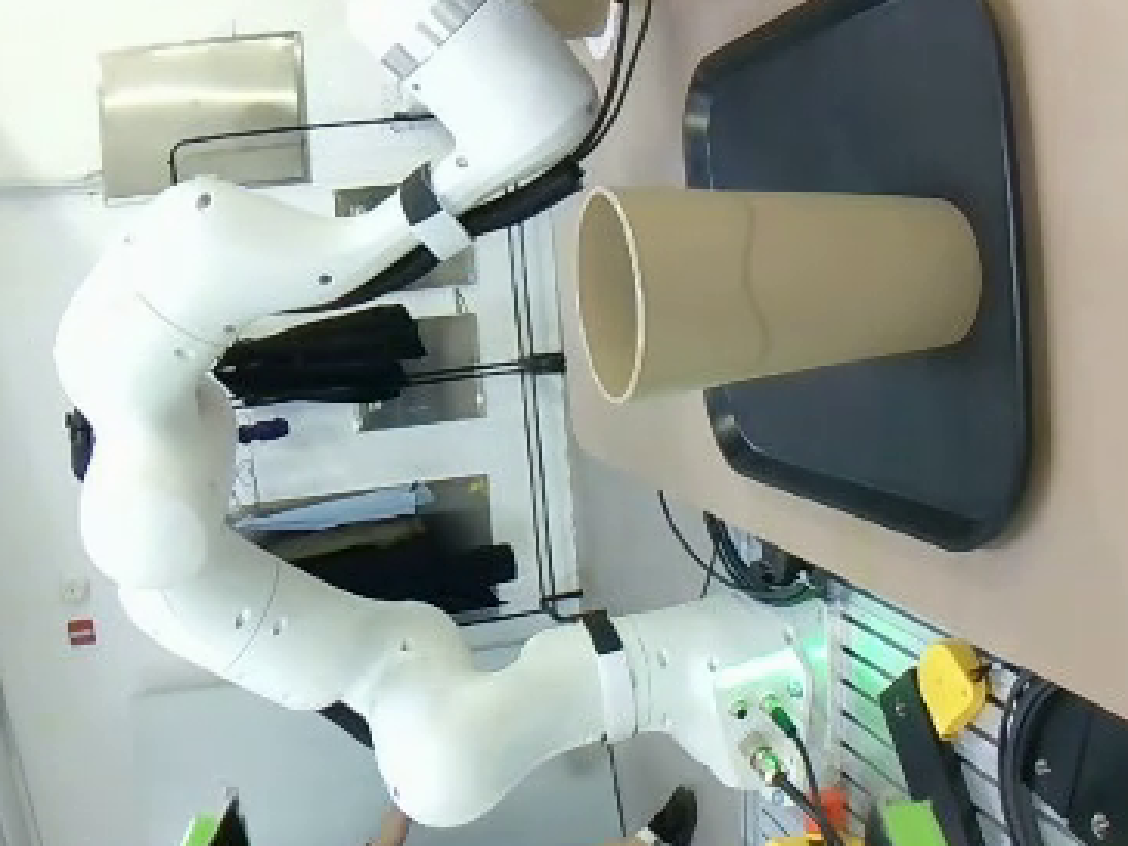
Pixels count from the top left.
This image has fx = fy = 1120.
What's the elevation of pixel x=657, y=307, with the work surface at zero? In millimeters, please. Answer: 155
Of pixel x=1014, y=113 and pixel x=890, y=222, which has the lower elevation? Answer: pixel x=1014, y=113
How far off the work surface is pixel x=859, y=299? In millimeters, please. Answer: 67
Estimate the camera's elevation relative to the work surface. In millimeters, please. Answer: 289
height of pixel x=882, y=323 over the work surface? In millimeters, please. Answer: 52
